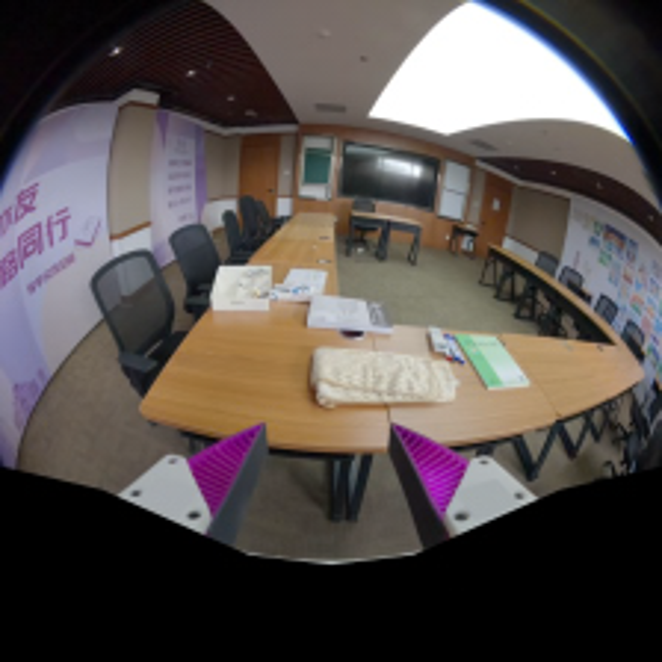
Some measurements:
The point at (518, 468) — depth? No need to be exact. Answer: 42 in
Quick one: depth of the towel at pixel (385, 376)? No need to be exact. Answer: 25 in
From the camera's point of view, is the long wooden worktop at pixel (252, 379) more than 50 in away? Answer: No
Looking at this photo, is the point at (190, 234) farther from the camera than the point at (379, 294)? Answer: No
